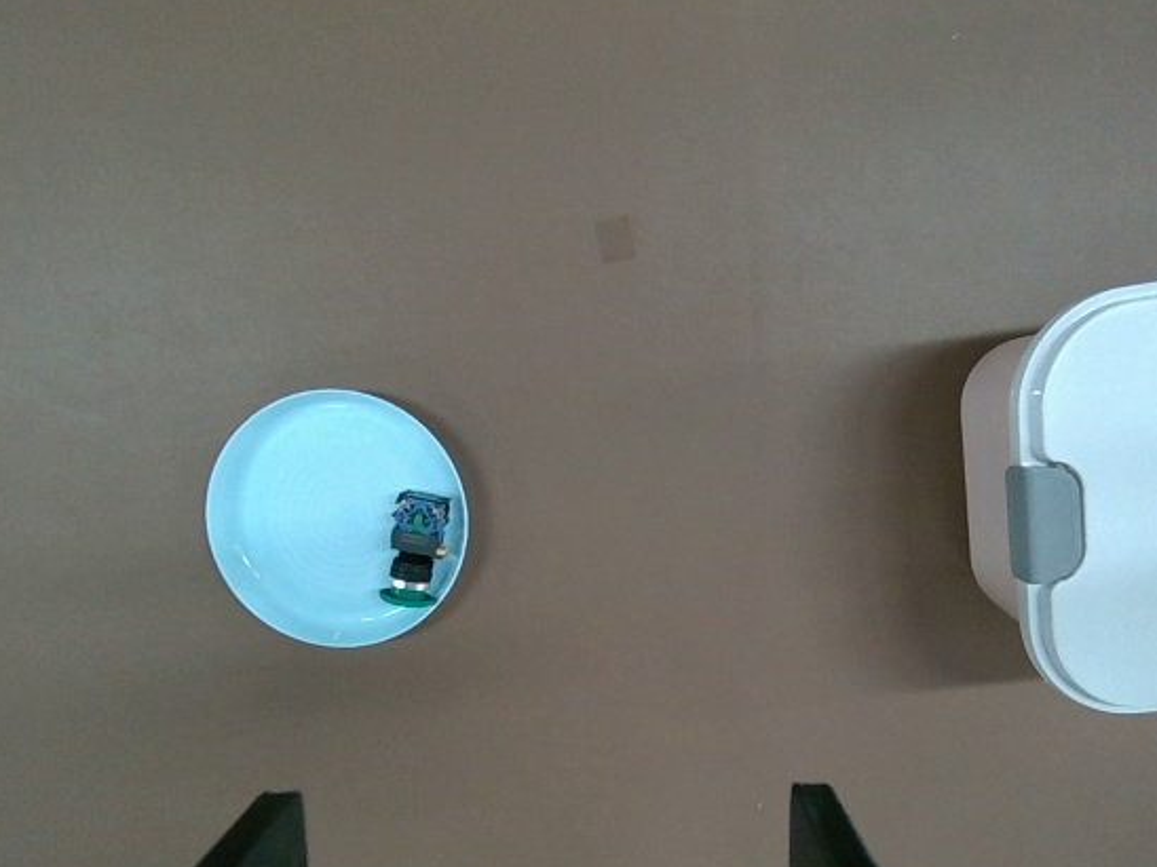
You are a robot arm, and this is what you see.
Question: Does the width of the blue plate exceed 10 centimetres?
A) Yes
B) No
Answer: A)

